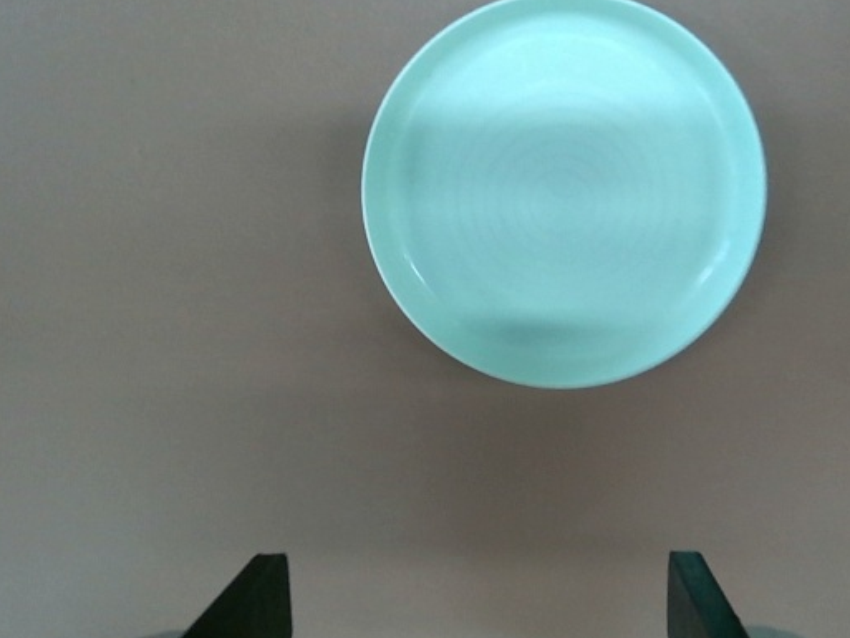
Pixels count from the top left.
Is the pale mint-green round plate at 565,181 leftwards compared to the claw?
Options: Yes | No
No
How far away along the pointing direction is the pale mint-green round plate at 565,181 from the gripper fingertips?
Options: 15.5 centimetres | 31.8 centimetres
15.5 centimetres
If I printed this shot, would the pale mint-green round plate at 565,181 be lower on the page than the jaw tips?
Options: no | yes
no
